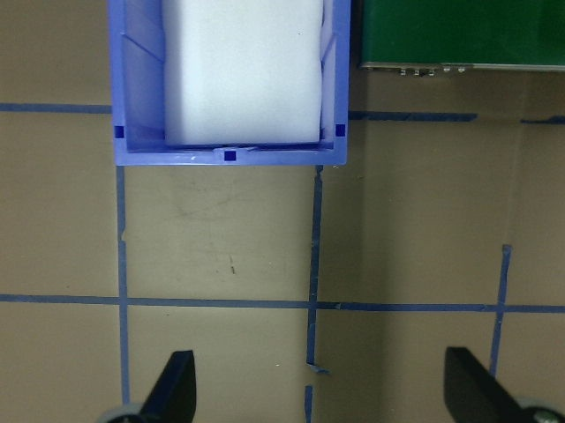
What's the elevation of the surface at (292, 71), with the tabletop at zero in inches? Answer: Its height is 1.2 inches.
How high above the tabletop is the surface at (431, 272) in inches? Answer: It's 0.0 inches up.
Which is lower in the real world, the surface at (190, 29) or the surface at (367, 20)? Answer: The surface at (190, 29) is lower.
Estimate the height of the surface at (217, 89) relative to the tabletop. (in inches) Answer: Its height is 1.3 inches.
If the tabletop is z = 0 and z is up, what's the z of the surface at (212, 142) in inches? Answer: Its height is 1.3 inches.
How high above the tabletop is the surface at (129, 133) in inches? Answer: It's 5.2 inches up.
